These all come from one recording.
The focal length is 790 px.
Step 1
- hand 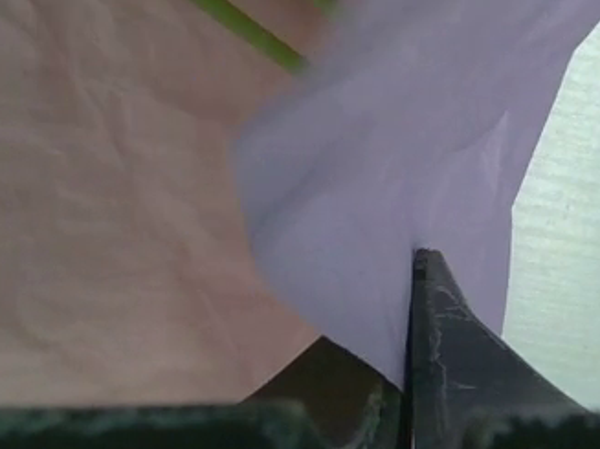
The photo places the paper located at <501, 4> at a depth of 19 cm.
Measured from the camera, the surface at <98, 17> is 18 cm away.
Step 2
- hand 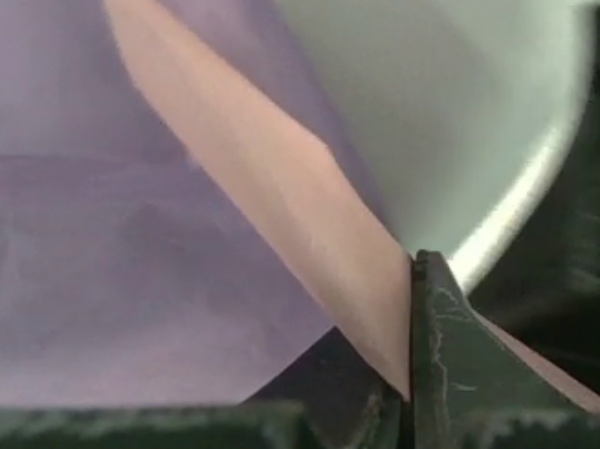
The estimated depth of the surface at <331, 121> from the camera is 22 cm.
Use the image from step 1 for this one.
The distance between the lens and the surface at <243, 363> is 21 cm.
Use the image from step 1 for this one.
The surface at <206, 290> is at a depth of 20 cm.
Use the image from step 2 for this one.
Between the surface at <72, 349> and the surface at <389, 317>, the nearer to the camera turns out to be the surface at <389, 317>.
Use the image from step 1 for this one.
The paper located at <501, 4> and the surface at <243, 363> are 11 cm apart.
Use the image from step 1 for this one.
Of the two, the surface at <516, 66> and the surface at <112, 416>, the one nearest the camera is the surface at <112, 416>.
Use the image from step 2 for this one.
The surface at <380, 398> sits 8 cm from the camera.
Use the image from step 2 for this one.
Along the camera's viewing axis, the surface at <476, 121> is 24 cm out.
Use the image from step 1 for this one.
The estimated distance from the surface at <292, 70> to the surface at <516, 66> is 6 cm.
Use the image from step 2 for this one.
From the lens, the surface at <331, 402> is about 8 cm away.
